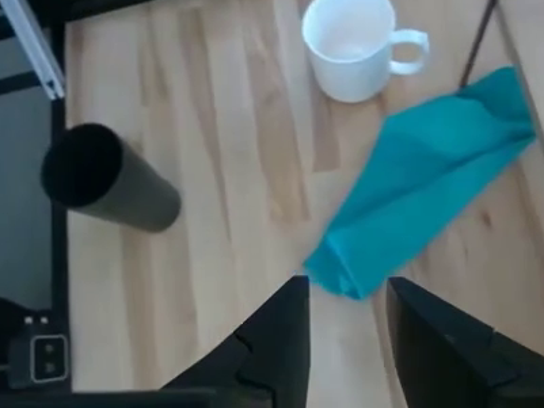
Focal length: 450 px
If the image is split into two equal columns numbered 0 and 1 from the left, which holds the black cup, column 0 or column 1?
Column 0.
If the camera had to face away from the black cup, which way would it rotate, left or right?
Right.
